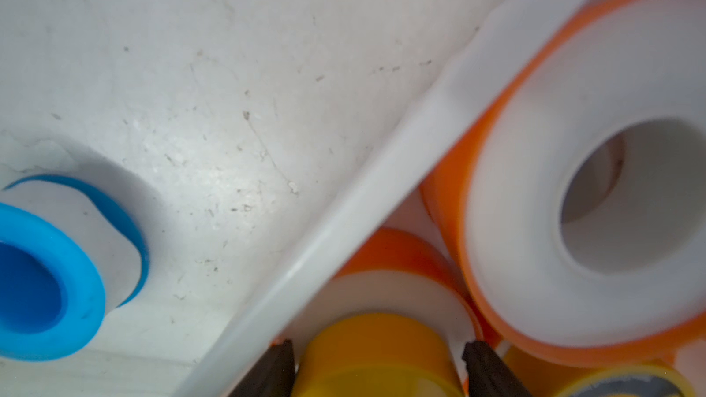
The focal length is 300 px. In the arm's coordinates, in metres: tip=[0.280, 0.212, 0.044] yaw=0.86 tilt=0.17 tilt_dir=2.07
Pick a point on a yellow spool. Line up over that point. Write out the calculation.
Yellow spool: pixel (349, 378)
Going straight down, the gripper lands at: (377, 359)
Error right in the image ≈ -0.008 m
Error up in the image ≈ 0.011 m, after correcting for the viewing angle (in raw pixels, the point is below the landing spot)
Image right, in the arm's axes = (cos(yaw), sin(yaw)) = (cos(0.86), sin(0.86)) = (0.652, 0.758)
Image up, in the arm's axes = (-sin(yaw), cos(yaw)) = (-0.758, 0.652)
Move = error right * image right + error up * image up = -0.008 * (0.652, 0.758) + 0.011 * (-0.758, 0.652) = (-0.014, 0.001) m
Target = tip + move = (0.280, 0.212) + (-0.014, 0.001) = (0.266, 0.213) m
Distance to move = sqrt((-0.014)^2 + 0.001^2) = 0.014 m
Already lined up (within 0.02 m)? 0.014 < 0.02, so yes
